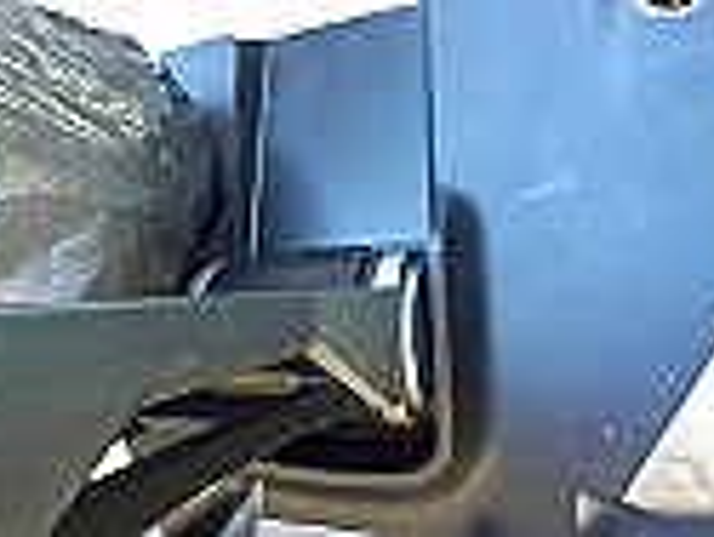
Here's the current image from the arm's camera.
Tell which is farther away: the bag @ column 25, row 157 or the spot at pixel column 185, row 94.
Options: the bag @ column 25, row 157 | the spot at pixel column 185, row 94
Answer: the spot at pixel column 185, row 94
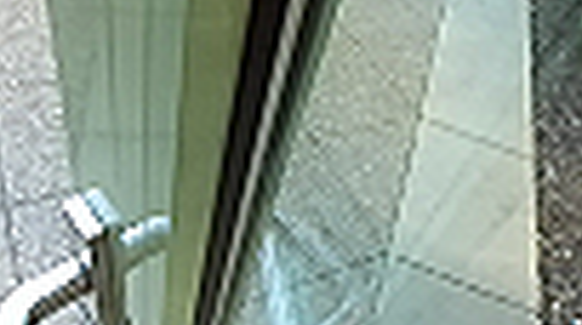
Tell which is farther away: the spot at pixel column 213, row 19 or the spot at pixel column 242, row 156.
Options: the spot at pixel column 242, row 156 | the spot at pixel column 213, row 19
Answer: the spot at pixel column 242, row 156
